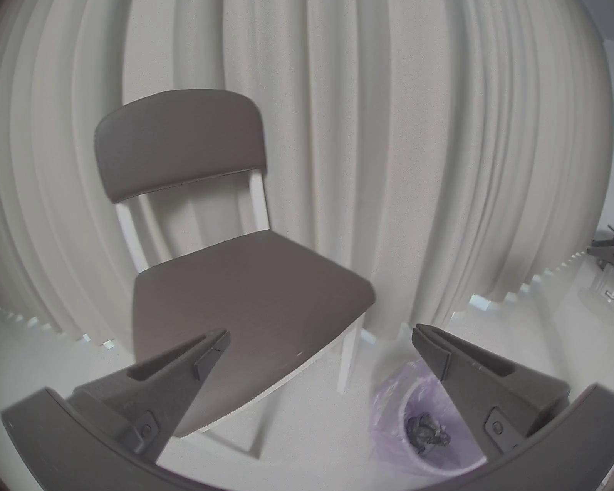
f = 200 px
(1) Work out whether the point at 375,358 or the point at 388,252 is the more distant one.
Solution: It would be the point at 375,358.
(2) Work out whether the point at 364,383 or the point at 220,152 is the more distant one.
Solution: It would be the point at 364,383.
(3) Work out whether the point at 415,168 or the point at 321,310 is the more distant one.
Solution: It would be the point at 415,168.
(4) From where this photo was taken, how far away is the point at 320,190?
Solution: Maybe 18.8 inches.
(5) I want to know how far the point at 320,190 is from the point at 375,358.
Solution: Close to 23.7 inches.
